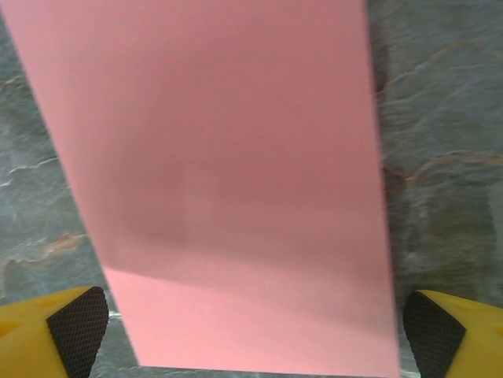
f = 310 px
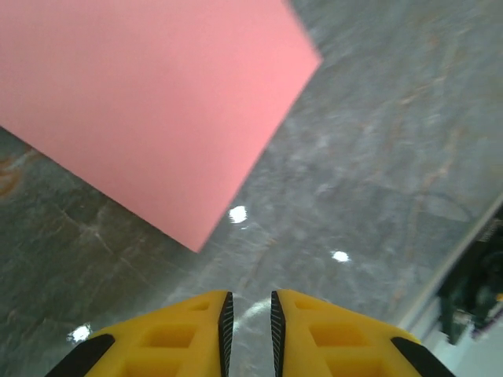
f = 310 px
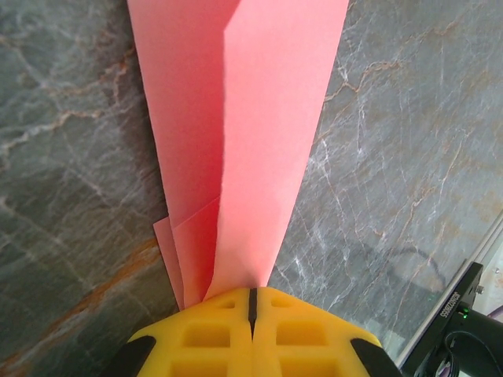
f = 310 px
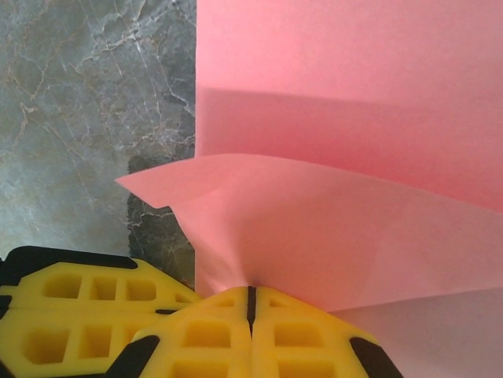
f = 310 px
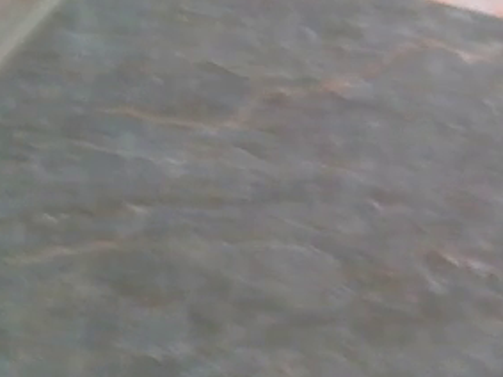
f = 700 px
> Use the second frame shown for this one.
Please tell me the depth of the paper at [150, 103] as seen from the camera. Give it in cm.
9.3
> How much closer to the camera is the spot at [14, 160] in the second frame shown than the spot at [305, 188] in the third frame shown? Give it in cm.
2.6
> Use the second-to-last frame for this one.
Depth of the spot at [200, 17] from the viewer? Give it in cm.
7.4
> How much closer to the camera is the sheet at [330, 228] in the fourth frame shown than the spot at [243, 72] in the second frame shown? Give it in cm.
3.6
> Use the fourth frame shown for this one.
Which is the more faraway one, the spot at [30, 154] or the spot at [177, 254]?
spot at [30, 154]
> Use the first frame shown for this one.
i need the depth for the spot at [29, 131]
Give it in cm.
10.3
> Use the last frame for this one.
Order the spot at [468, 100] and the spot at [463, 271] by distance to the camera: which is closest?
spot at [463, 271]
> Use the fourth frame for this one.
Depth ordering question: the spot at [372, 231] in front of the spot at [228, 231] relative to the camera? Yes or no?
yes
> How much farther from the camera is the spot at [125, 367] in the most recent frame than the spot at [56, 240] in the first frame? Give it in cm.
20.4
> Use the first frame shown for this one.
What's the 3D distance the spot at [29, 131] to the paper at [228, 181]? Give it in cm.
7.1
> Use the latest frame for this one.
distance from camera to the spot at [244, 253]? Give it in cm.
35.7
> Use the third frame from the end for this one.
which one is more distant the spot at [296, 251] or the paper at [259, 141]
spot at [296, 251]
